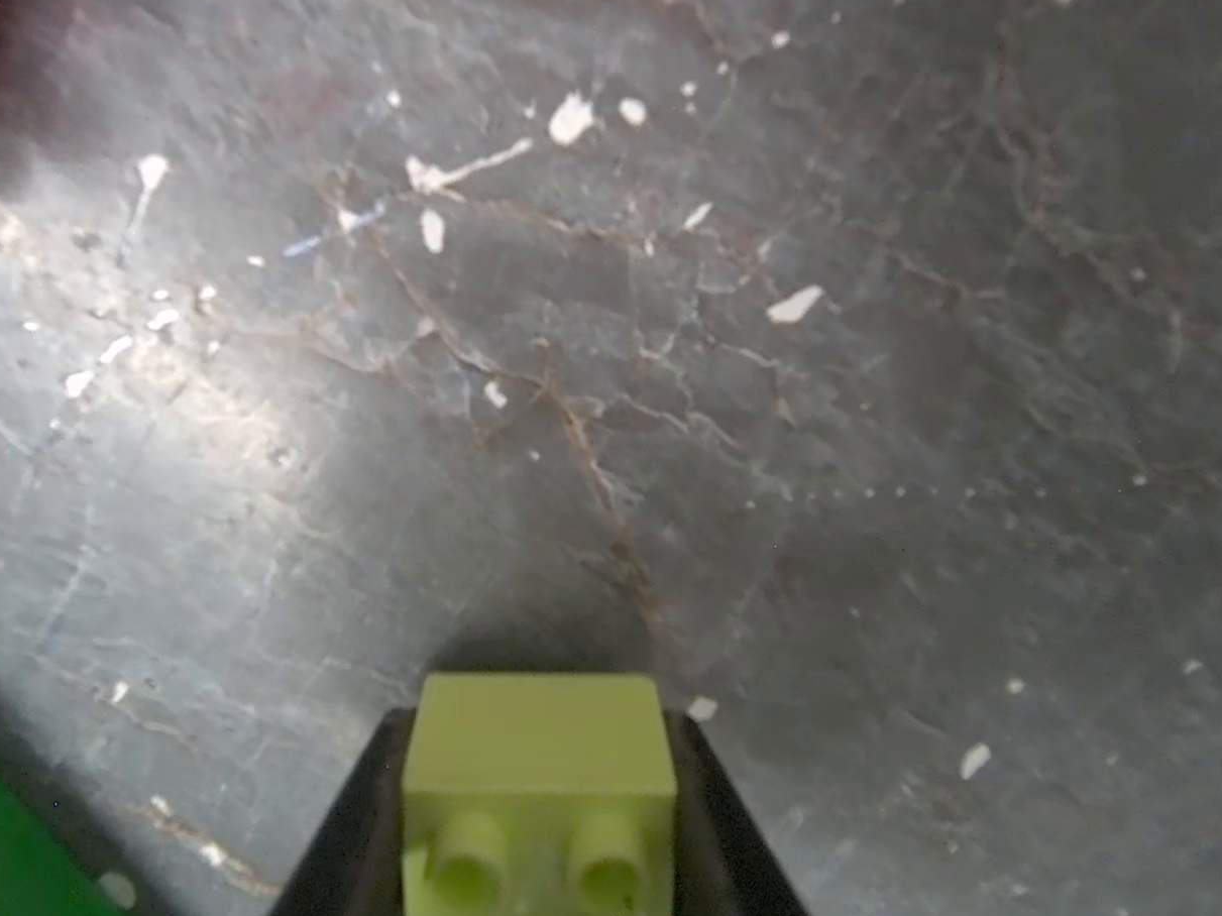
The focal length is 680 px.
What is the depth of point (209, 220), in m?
0.079
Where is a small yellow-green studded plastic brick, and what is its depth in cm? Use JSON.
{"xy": [541, 786], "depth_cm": 7.7}
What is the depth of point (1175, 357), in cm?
9.5
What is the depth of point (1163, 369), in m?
0.095
